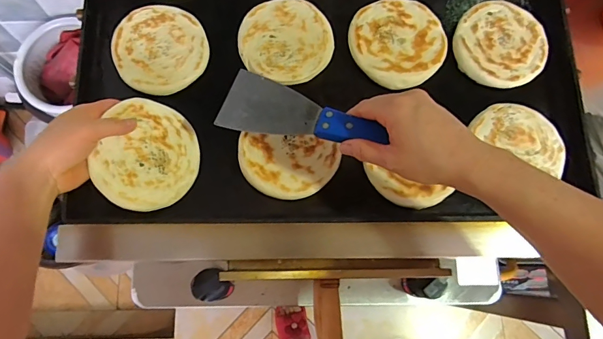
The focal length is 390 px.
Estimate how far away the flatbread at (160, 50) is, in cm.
52.5
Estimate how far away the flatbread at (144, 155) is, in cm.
46.4
